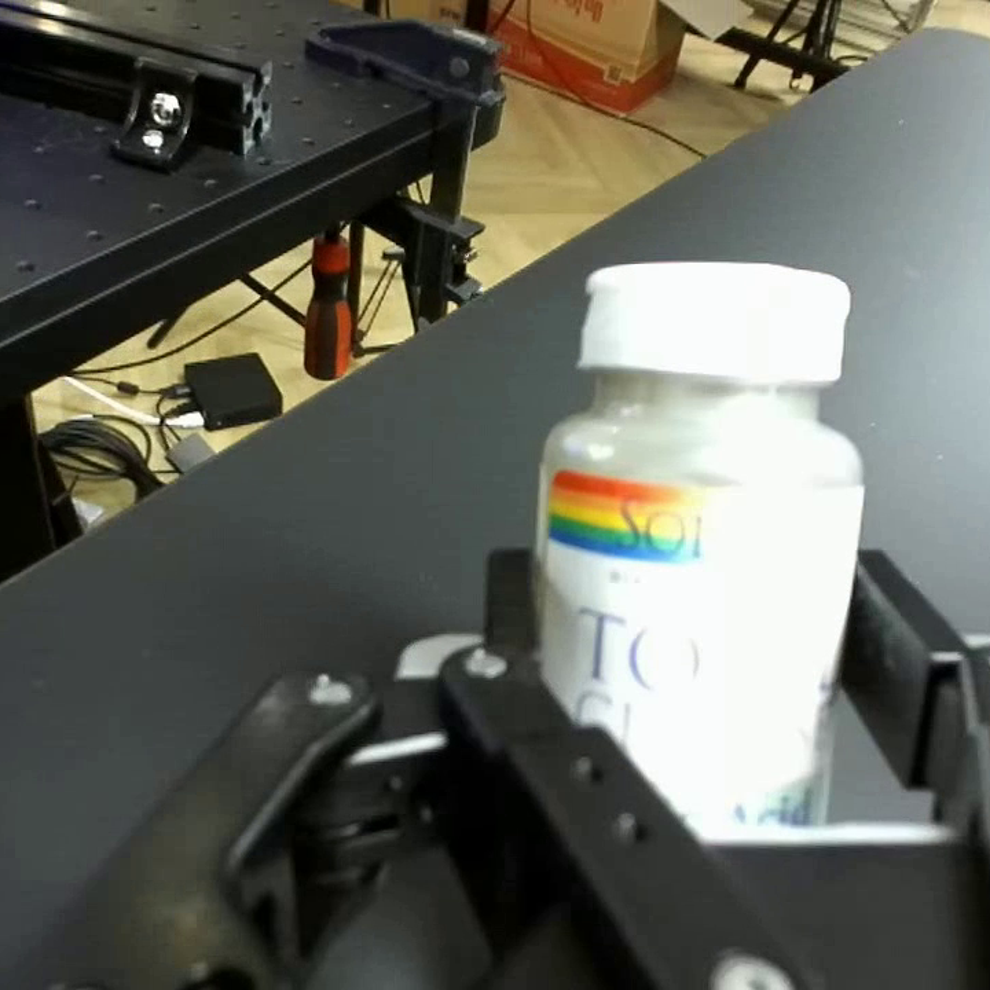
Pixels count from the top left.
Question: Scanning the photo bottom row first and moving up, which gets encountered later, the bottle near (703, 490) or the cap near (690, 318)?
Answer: the cap

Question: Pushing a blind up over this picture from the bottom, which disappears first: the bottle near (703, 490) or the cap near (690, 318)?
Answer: the bottle

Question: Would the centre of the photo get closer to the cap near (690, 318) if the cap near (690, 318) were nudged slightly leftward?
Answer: yes

